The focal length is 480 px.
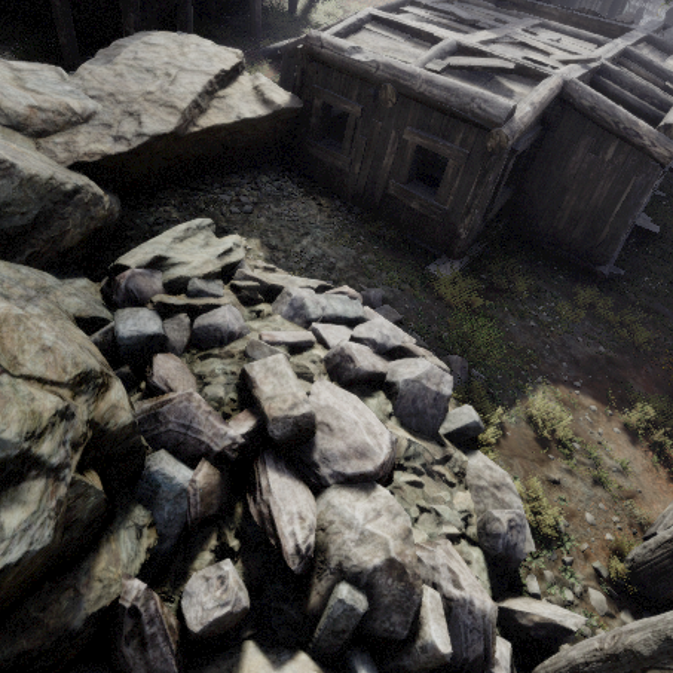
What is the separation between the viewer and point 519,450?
23.1ft

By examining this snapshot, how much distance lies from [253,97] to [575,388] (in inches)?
325

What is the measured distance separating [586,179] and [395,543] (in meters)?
8.44

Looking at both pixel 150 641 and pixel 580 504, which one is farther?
pixel 580 504

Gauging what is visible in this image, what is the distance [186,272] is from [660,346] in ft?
28.8

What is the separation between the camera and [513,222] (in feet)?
35.8

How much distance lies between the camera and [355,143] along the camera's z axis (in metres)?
9.69

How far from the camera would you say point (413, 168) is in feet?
30.7

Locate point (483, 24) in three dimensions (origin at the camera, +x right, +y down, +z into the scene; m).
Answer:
(3.53, -7.55, 10.99)

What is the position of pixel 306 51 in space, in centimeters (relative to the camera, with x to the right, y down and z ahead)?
(-61, -583, 914)

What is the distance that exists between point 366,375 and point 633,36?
1289 centimetres

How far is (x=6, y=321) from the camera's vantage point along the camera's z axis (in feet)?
11.6

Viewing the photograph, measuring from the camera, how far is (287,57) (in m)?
12.0

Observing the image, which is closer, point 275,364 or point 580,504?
point 275,364

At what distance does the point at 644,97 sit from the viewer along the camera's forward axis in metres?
10.1

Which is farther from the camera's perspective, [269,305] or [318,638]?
[269,305]

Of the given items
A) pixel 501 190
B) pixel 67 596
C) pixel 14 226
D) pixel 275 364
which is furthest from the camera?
pixel 501 190

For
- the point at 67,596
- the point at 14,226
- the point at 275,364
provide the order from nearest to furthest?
the point at 67,596 → the point at 275,364 → the point at 14,226

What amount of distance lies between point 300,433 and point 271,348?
1295 mm

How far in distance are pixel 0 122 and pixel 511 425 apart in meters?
8.86

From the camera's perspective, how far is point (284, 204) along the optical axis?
993 cm

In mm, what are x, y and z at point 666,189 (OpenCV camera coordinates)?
(9833, -4472, 14470)

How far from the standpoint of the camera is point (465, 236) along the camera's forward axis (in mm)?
9263
